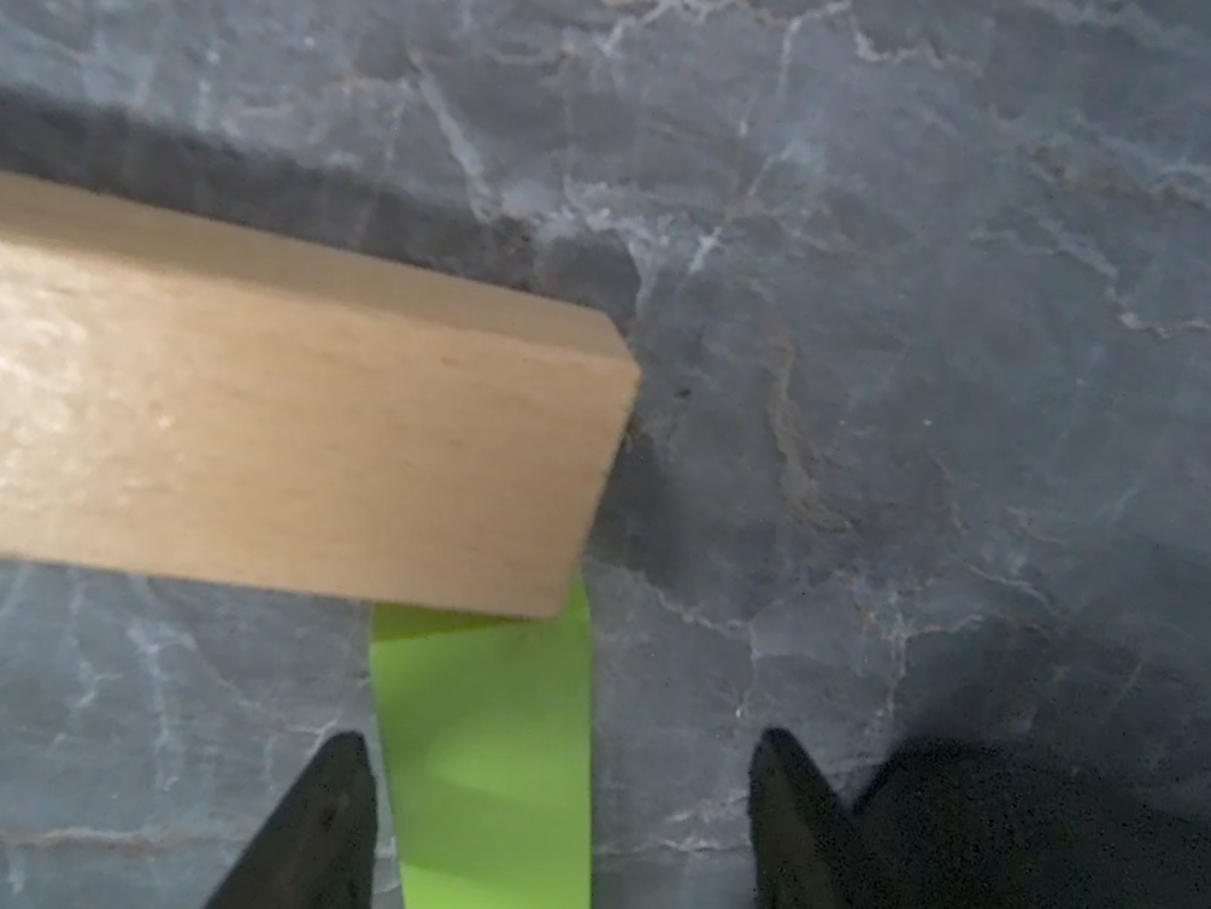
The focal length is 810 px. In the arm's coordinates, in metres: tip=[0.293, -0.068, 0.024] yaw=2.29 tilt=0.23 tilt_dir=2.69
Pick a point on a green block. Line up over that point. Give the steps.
Green block: pixel (489, 827)
Spot straight below the gripper: (561, 765)
Gap right in the picture ~ -0.009 m
Gap up in the picture ~ -0.009 m
Picture right, in the arm's axes = (cos(yaw), sin(yaw)) = (cos(2.29), sin(2.29)) = (-0.659, 0.752)
Picture up, in the arm's axes = (-sin(yaw), cos(yaw)) = (-0.752, -0.659)
Move = gap right * picture right + gap up * picture up = -0.009 * (-0.659, 0.752) + (-0.009) * (-0.752, -0.659) = (0.013, -0.001) m
New position = tip + move = (0.293, -0.068) + (0.013, -0.001) = (0.306, -0.069) m
Length of the move = sqrt(0.013**2 + (-0.001)**2) = 0.013 m
Lined up already (within 0.02 m)? 0.013 < 0.02, so yes
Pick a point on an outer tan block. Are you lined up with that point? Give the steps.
Outer tan block: pixel (25, 387)
Spot straight below the gripper: (561, 765)
Gap right in the picture ~ -0.047 m
Gap up in the picture ~ 0.054 m
Picture right, in the arm's axes = (cos(yaw), sin(yaw)) = (cos(2.29), sin(2.29)) = (-0.659, 0.752)
Picture up, in the arm's axes = (-sin(yaw), cos(yaw)) = (-0.752, -0.659)
Move = gap right * picture right + gap up * picture up = -0.047 * (-0.659, 0.752) + 0.054 * (-0.752, -0.659) = (-0.010, -0.071) m
New position = tip + move = (0.293, -0.068) + (-0.010, -0.071) = (0.283, -0.139) m
Length of the move = sqrt((-0.010)**2 + (-0.071)**2) = 0.072 m
Lined up (within 0.02 m)? 0.072 >= 0.02, so no
